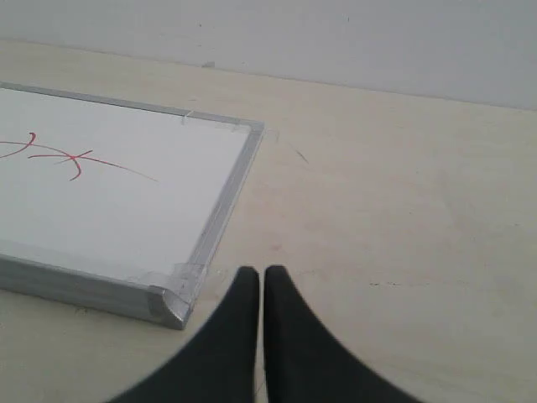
Is the whiteboard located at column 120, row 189 beyond where the jaws end up after a 20 cm advance along their pointing direction?
Yep.

How much lateral travel brings the tool tip in line with the whiteboard, in cm?
Left 14.2 cm.

